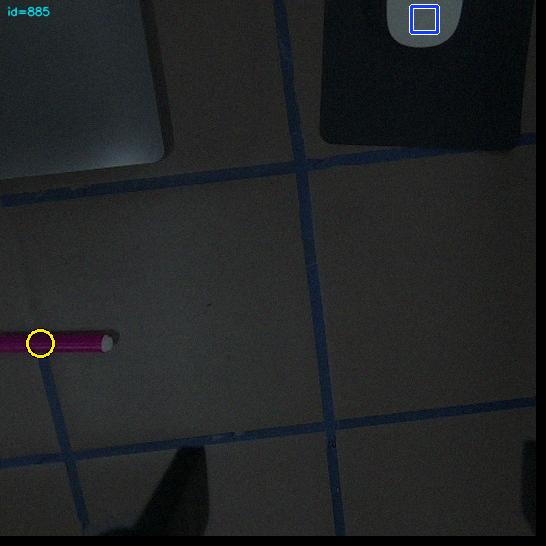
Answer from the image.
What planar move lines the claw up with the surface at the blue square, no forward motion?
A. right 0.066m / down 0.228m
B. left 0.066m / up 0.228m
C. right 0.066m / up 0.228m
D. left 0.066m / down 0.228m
C.

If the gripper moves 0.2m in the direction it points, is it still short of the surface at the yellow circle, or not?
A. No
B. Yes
B.

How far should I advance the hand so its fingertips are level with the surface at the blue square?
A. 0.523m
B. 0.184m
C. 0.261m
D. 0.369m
C.

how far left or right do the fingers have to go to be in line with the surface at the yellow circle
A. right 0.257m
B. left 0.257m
B.

